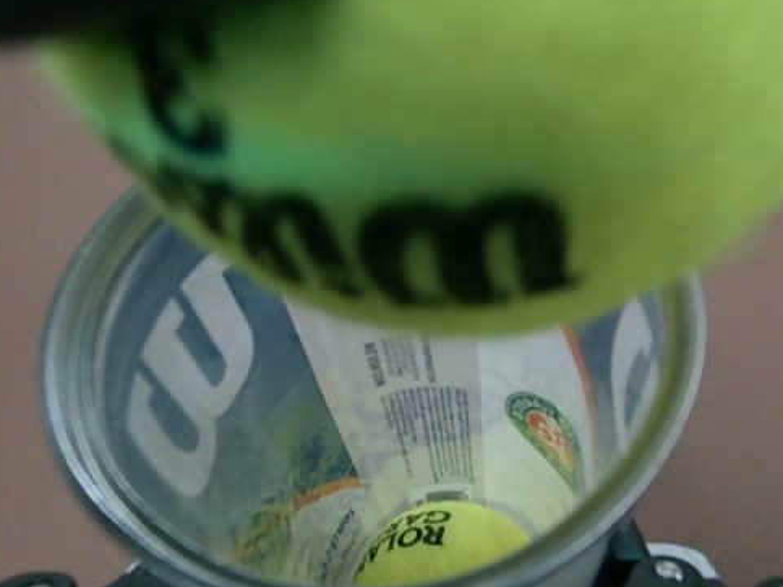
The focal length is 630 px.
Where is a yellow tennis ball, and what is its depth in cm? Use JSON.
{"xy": [441, 540], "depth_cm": 17.3}
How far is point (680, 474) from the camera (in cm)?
27.3
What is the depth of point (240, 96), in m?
0.051
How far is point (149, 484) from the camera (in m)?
0.103
